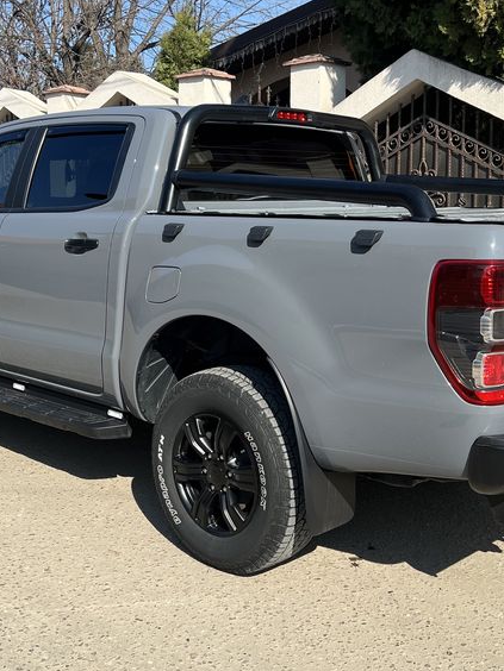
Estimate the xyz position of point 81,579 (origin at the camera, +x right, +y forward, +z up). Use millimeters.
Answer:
(-680, 3859, -973)

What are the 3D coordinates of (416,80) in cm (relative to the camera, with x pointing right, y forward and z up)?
(162, 935, 251)

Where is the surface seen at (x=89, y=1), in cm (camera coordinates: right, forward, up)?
(-447, 2595, 923)

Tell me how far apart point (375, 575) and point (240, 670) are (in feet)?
3.06

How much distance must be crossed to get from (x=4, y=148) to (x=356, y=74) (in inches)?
341

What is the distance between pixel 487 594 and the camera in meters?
3.80

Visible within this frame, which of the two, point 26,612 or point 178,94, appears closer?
point 26,612

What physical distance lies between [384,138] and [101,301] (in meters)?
6.36

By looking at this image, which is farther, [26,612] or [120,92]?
[120,92]

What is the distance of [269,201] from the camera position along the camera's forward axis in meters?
4.67

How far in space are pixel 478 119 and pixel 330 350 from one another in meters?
6.94

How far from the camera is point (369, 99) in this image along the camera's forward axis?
9720mm

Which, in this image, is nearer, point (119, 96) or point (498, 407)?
point (498, 407)

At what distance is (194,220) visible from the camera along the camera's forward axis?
3934mm

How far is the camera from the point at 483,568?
4.05 m

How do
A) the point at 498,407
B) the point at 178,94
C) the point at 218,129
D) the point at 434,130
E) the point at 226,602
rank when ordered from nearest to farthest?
the point at 498,407
the point at 226,602
the point at 218,129
the point at 434,130
the point at 178,94

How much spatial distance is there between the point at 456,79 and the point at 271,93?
288 inches

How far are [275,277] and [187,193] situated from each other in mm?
1248

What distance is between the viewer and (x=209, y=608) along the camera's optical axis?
11.9 ft

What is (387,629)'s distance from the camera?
11.5 ft

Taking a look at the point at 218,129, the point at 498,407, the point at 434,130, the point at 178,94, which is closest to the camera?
the point at 498,407

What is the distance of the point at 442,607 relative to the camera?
12.1 ft

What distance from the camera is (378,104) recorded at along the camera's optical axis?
9.67 meters
